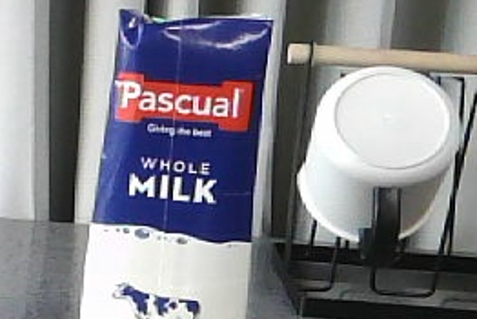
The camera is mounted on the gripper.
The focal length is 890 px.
20 cm of clearance, enough for the cup near 383,143?
Answer:
yes
